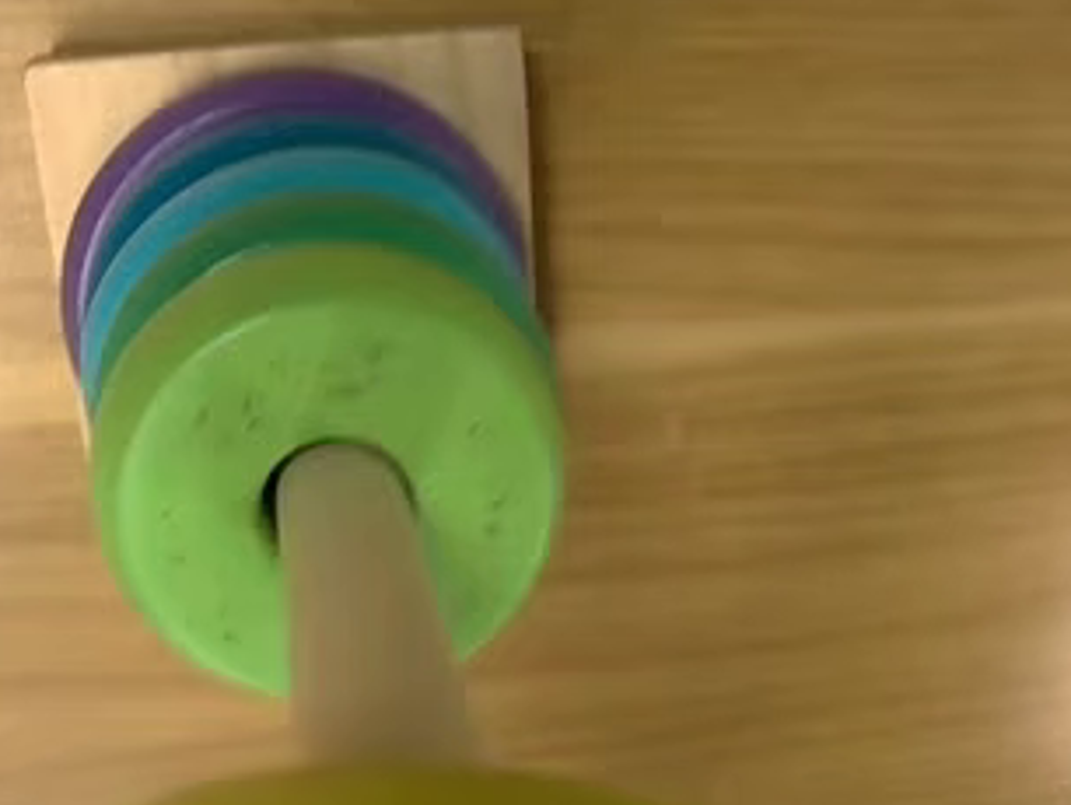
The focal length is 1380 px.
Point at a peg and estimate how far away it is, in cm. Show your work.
Location: (369, 603)
Edges: (290, 612), (436, 599)
Size in pixels = sqrt((436 - 290)^2 + (612 - 599)^2) = 147 px
True size: about 1.3 cm
Depth = focal length * true size / size in pixels = 1380 * 1.3 / 147 = 12.2 cm
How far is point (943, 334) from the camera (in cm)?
28.6
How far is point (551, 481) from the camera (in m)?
0.154
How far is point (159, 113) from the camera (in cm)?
21.9
